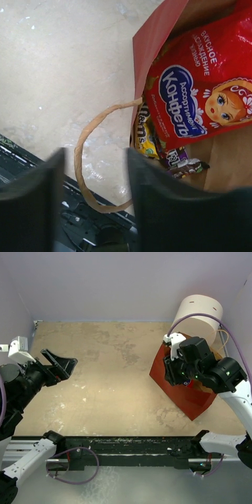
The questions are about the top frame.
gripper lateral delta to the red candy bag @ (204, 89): Right by 13.9 cm
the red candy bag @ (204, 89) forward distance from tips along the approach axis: 12.3 cm
